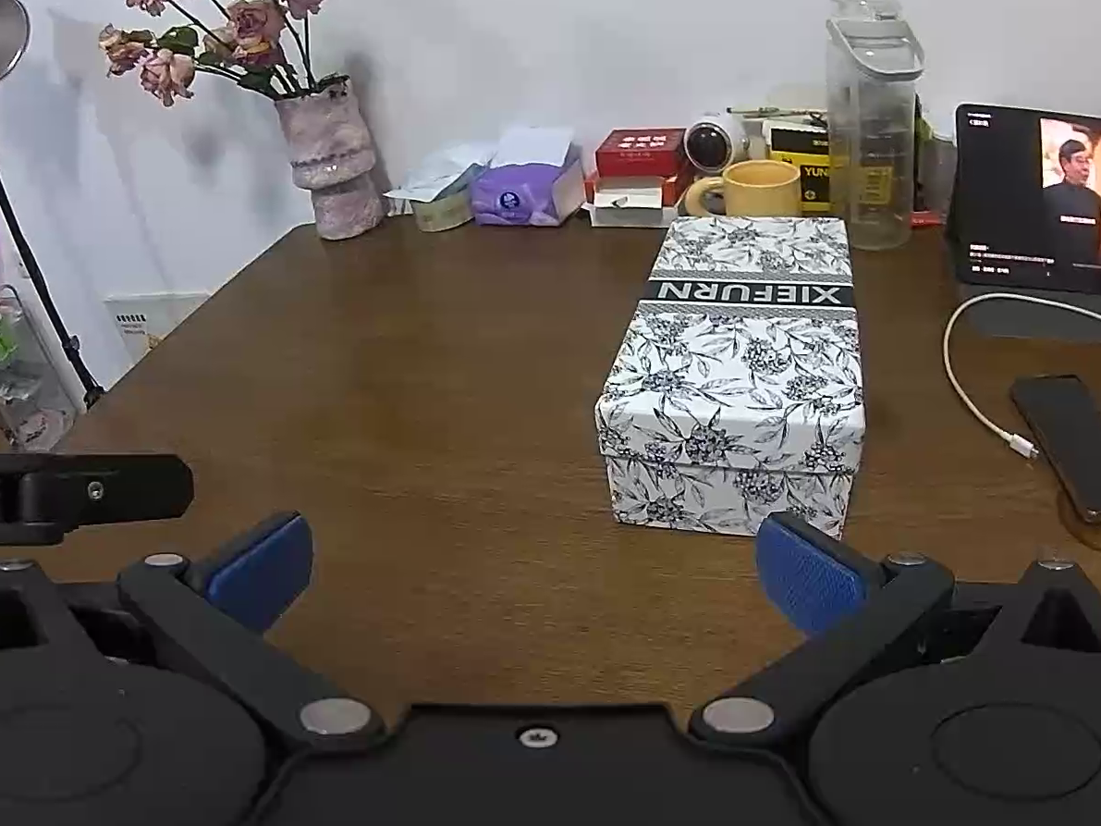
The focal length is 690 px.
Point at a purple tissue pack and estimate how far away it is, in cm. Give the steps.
Position in the image: (521, 193)
Edge pixels: (521, 164), (538, 225)
Apparent size = √((538 - 521)² + (225 - 164)²) = 63 px
Actual size ≈ 8.0 cm
Distance = focal length × actual size / apparent size = 690 × 8.0 / 63 = 87.6 cm
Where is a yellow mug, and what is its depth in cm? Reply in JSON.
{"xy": [763, 185], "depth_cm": 66.1}
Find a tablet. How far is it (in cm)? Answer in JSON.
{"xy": [1065, 202], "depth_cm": 53.4}
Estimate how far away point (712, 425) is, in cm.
36.4
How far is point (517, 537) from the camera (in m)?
0.44
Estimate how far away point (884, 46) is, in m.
0.58
